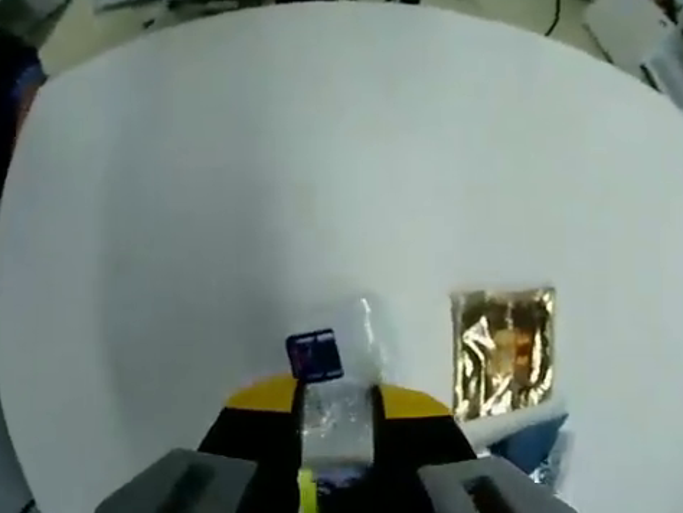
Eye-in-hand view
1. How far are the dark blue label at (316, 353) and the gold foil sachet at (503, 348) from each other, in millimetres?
91
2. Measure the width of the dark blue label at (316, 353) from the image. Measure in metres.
0.020
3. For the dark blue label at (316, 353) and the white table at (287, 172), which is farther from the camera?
white table
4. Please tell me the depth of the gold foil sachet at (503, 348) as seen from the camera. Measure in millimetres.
127
